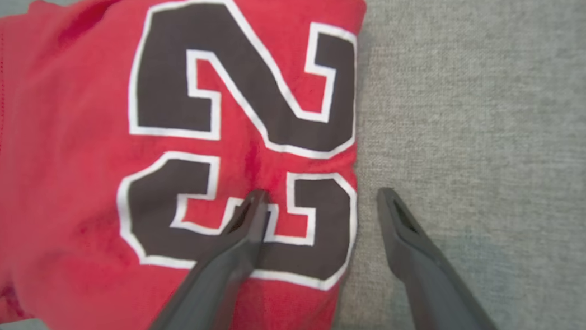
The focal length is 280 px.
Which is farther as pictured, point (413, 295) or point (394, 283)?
point (394, 283)

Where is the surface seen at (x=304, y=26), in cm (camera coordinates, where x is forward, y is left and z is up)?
(8.8, -0.4, 4.4)

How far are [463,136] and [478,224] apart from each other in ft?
0.10

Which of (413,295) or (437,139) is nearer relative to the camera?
(413,295)

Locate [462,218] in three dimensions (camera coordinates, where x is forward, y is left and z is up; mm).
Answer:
(88, -56, -18)

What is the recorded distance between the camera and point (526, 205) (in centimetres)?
8.2

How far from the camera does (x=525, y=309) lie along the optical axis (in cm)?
7.9

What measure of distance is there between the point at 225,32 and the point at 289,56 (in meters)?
0.02

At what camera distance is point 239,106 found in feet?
0.31

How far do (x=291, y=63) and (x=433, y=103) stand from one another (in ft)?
0.17

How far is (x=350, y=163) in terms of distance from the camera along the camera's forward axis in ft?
0.32

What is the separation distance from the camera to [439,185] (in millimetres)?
92

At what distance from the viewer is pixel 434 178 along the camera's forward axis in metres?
0.09

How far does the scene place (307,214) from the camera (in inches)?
3.75

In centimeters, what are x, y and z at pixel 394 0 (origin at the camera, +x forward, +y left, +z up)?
(10.8, -4.0, 6.5)

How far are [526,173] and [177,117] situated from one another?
115mm

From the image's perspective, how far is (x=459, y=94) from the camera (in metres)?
0.09

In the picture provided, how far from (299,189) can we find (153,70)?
6.3cm

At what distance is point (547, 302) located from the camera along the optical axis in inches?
3.03

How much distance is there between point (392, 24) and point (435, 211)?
0.07 metres
